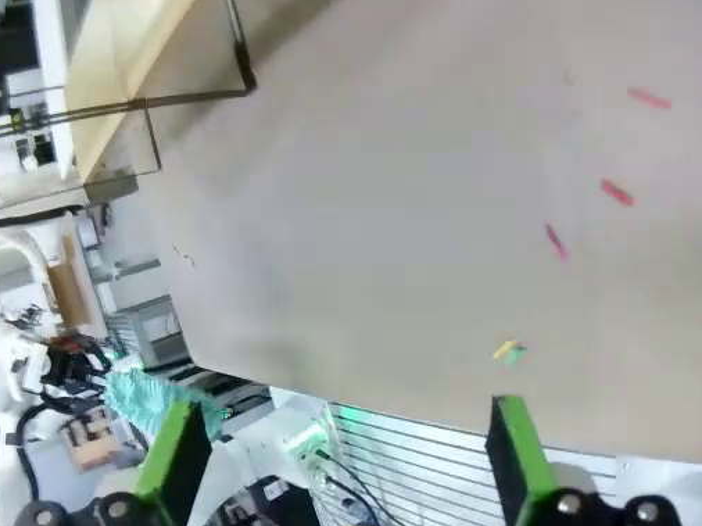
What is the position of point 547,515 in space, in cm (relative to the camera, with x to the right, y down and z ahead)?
(4.1, 5.3, 9.0)

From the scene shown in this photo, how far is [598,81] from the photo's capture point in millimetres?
287

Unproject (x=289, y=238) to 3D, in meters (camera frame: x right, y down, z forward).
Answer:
(-0.078, -0.032, 0.627)

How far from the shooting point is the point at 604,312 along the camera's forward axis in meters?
0.332

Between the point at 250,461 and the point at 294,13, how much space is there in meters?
0.770

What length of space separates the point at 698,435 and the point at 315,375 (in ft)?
1.618

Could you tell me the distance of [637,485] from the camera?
0.462 meters

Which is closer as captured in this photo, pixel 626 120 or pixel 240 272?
pixel 626 120

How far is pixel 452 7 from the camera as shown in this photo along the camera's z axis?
35.3 cm

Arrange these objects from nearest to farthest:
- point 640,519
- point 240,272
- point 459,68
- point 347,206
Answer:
point 640,519, point 459,68, point 347,206, point 240,272

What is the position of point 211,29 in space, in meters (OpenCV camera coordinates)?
(-0.194, -0.329, 0.636)

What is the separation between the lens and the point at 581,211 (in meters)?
0.327

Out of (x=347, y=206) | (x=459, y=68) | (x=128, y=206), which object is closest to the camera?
(x=459, y=68)

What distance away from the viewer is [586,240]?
1.085 feet

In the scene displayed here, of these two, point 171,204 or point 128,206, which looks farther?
point 128,206

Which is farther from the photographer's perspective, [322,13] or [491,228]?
[322,13]

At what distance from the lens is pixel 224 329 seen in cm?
88.6

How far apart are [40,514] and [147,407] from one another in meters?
0.635

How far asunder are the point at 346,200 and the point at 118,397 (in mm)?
451

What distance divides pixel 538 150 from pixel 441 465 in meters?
0.569

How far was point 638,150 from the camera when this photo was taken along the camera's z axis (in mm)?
281

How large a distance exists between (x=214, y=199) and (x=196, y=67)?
20.9 centimetres

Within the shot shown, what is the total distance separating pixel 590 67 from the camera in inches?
11.34
